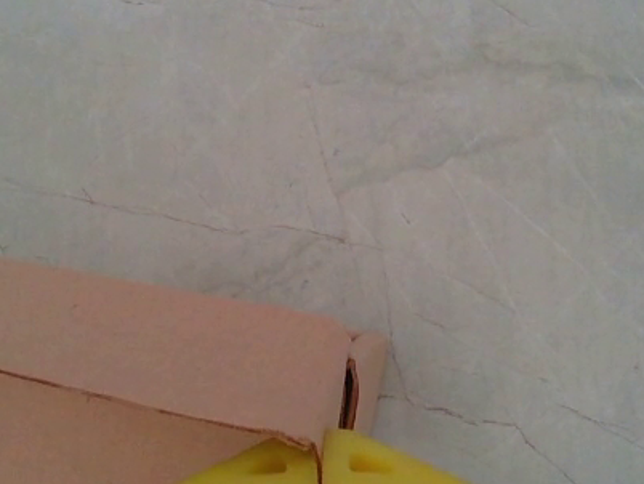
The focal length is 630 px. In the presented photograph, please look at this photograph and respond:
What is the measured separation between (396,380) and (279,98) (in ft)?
0.36

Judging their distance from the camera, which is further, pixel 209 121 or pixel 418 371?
pixel 209 121

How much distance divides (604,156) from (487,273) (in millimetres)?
56

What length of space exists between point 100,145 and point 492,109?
14.6 centimetres

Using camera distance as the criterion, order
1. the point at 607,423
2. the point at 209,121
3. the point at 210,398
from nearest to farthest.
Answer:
the point at 210,398 < the point at 607,423 < the point at 209,121

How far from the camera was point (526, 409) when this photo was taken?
205mm

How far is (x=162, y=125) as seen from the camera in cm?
23.5

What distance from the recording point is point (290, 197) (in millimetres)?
225

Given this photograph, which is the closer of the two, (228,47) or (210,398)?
(210,398)

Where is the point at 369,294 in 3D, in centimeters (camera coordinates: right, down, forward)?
(1.6, 1.8, 21.7)

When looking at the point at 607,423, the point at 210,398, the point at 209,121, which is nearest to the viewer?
the point at 210,398

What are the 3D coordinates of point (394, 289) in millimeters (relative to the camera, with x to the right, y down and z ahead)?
(25, 16, 216)

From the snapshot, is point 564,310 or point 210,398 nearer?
point 210,398

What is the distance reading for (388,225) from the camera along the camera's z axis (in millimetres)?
219

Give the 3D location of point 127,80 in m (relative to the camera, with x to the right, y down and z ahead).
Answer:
(-0.075, -0.062, 0.240)

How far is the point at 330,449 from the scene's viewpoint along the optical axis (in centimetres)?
8.4

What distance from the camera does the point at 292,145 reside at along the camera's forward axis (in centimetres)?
22.8

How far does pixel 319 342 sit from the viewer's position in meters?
0.11

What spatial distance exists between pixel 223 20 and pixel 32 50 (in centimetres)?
7.9

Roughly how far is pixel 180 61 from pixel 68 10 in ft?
0.18

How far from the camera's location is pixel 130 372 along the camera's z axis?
0.09 meters

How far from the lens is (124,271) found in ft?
0.75

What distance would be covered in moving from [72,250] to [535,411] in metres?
0.17
